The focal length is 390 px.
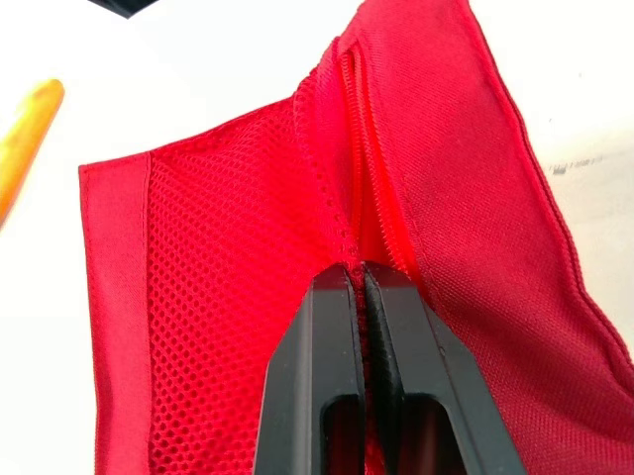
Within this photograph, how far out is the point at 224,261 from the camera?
0.399ft

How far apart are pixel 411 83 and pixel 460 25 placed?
0.029 m

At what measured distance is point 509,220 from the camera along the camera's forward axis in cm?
10.0

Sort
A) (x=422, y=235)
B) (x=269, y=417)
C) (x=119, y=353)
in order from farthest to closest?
(x=119, y=353) > (x=422, y=235) > (x=269, y=417)

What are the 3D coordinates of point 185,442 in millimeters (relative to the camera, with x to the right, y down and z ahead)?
(-38, 59, 110)

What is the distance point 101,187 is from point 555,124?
7.18 inches

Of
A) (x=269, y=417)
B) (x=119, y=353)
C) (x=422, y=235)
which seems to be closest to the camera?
(x=269, y=417)

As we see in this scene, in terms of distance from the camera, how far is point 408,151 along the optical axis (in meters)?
0.102

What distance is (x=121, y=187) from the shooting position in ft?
0.500

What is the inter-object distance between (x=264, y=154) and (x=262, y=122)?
0.046 ft

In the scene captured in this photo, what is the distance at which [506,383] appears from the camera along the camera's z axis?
87 millimetres

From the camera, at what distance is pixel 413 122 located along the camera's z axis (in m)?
0.104

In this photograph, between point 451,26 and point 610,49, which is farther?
point 610,49

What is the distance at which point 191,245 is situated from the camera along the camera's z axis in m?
0.128

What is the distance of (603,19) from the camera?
0.170 meters

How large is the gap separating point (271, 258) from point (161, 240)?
44mm

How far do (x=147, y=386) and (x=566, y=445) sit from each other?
0.113 meters

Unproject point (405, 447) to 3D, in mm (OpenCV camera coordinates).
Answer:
(14, 34, 62)

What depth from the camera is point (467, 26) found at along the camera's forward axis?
118 millimetres

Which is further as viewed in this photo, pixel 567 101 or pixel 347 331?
pixel 567 101

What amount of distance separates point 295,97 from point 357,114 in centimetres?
2.4

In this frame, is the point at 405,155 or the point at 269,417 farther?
the point at 405,155

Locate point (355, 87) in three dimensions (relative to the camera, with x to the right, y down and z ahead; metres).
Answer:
(0.010, -0.042, 0.109)
